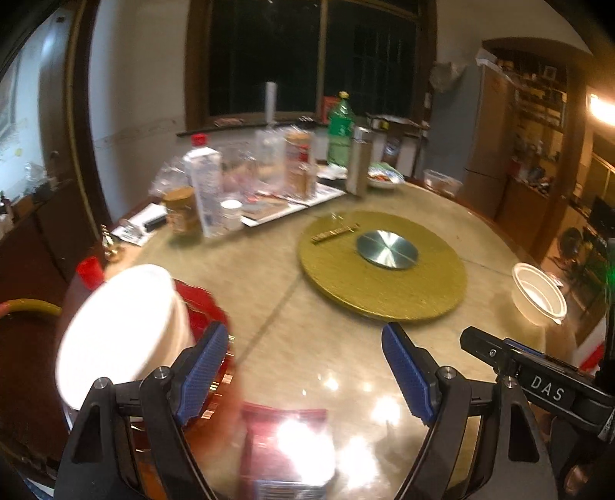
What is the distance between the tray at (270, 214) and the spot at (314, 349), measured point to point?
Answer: The direct distance between the tray at (270, 214) and the spot at (314, 349) works out to 30.1 cm.
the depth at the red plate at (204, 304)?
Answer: In camera coordinates, the red plate at (204, 304) has a depth of 23.1 cm.
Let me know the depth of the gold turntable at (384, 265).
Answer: The gold turntable at (384, 265) has a depth from the camera of 37.3 cm.
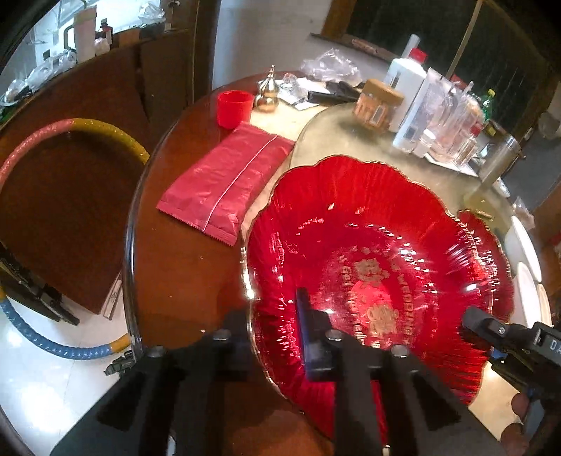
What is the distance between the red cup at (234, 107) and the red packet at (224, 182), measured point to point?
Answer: The direct distance between the red cup at (234, 107) and the red packet at (224, 182) works out to 13.4 cm.
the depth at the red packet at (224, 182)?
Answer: In camera coordinates, the red packet at (224, 182) has a depth of 19.5 cm.
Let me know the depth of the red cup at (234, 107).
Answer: The red cup at (234, 107) has a depth from the camera of 24.9 cm.
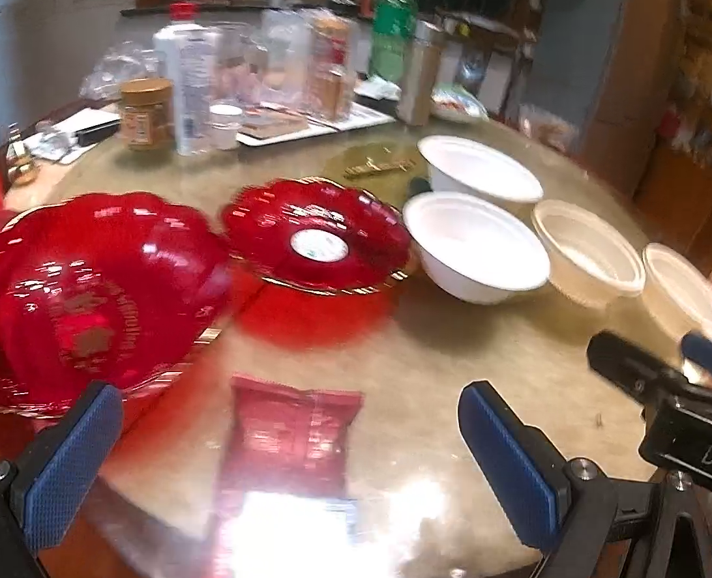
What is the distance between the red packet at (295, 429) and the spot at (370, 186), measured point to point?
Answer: The direct distance between the red packet at (295, 429) and the spot at (370, 186) works out to 31.3 cm.
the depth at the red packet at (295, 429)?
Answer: In camera coordinates, the red packet at (295, 429) has a depth of 21.9 cm.
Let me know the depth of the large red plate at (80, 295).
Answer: The large red plate at (80, 295) has a depth from the camera of 23.4 cm.
